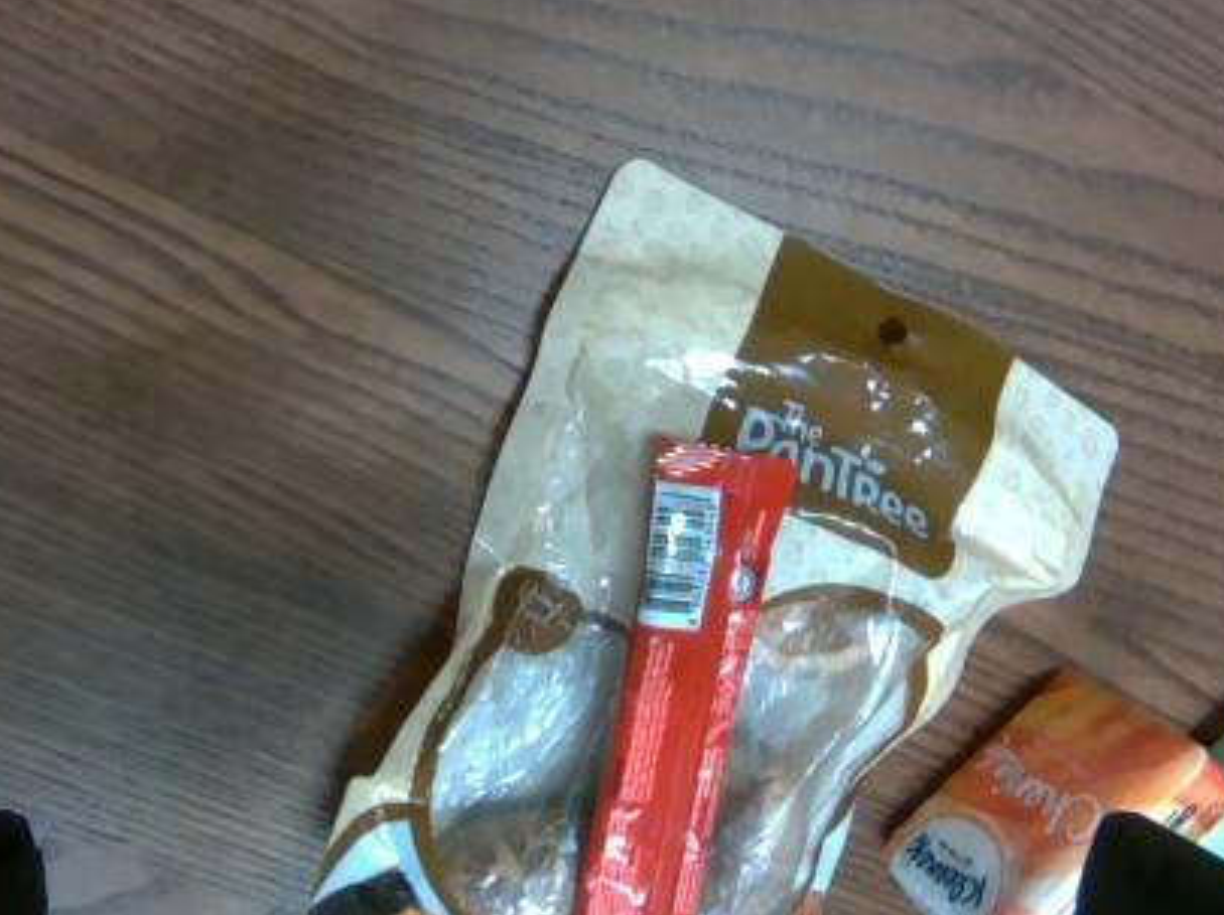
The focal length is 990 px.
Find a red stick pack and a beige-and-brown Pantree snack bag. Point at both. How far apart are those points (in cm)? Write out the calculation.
Red stick pack: pixel (717, 487), depth ≈ 22.1 cm
Beige-and-brown Pantree snack bag: pixel (726, 342), depth ≈ 23.0 cm
Gap across the image ≈ 3.4 cm
Depth gap = 23.0 − 22.1 = 0.9 cm
Total distance = √(gap across the image² + depth gap²) = √(3.4² + 0.9²) = 3.5 cm
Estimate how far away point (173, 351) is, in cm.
23.1
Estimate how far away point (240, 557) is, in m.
0.24
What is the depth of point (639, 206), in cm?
23.5
